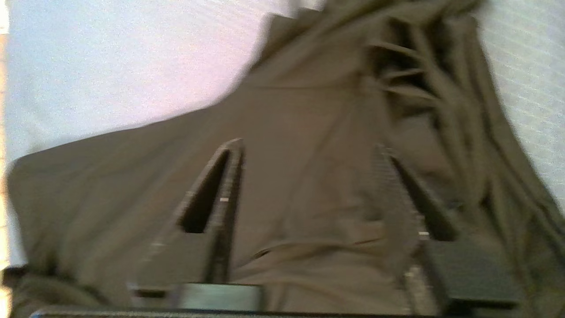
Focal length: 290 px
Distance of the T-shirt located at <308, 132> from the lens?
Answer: The depth of the T-shirt located at <308, 132> is 24.7 cm.
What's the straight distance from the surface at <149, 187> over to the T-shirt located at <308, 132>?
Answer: Measured point to point, the surface at <149, 187> and the T-shirt located at <308, 132> are 20.8 cm apart.
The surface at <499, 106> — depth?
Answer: The surface at <499, 106> sits 18.2 cm from the camera.
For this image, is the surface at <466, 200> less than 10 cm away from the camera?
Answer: nope
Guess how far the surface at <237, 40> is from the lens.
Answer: In this image, the depth of the surface at <237, 40> is roughly 28.9 cm.
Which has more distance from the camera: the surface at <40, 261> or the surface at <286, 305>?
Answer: As for the surface at <286, 305> and the surface at <40, 261>, the farther away is the surface at <40, 261>.
